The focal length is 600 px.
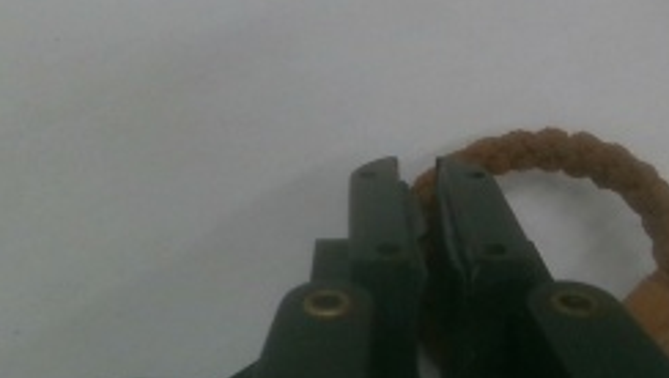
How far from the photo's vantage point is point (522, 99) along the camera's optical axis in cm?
13.5

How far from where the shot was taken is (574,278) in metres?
0.11

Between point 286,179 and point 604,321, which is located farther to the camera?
point 286,179

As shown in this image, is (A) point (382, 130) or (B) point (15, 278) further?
(A) point (382, 130)

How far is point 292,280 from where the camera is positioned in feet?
0.36

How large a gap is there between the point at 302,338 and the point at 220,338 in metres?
0.05

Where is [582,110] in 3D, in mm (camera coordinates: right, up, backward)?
(58, 18, -135)

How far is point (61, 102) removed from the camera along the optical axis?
0.401 feet

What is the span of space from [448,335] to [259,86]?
0.07 m

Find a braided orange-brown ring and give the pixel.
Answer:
(601, 165)

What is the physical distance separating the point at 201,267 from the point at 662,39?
0.13m

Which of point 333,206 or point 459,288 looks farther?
point 333,206

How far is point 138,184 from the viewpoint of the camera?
11.5 centimetres

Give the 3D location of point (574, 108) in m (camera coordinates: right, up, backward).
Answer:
(0.056, 0.019, -0.135)

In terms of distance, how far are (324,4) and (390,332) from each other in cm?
9.5

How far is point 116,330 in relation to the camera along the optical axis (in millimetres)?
102

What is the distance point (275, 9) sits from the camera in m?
0.14

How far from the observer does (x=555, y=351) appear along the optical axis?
57 millimetres
